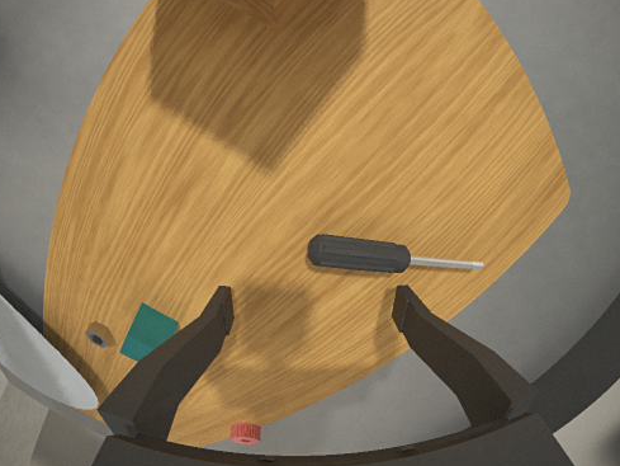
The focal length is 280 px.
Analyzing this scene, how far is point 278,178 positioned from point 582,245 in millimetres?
273

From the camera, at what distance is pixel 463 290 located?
0.172m

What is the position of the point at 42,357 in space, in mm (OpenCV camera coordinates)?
(-306, 151, 195)

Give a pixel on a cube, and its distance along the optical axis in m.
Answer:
(147, 333), 0.142 m

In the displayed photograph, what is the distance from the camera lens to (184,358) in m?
0.092

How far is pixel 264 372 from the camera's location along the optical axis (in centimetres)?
20.1

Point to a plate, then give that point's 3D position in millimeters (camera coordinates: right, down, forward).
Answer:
[19,334], at (-319, 120, 175)

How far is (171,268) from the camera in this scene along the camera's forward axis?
14.2cm

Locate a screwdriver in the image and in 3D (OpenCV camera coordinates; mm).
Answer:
(373, 255), at (30, 11, 129)

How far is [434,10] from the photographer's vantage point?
0.275 ft

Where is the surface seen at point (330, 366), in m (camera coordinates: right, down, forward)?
(0.016, 0.104, 0.202)

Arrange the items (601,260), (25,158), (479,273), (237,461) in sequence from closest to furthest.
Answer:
1. (237,461)
2. (25,158)
3. (479,273)
4. (601,260)

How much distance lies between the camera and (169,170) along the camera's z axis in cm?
11.3

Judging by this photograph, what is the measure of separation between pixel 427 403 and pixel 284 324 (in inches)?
9.79

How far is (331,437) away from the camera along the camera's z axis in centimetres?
31.4

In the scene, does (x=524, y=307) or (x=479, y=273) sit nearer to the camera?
(x=479, y=273)

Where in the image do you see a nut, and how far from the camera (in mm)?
[100,332], 161 mm

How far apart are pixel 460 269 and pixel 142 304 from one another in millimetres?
204

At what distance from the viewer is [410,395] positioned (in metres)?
0.258

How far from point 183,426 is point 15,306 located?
243 millimetres

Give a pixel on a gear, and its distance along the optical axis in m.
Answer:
(245, 433), 0.251 m

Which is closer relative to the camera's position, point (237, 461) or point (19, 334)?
point (237, 461)
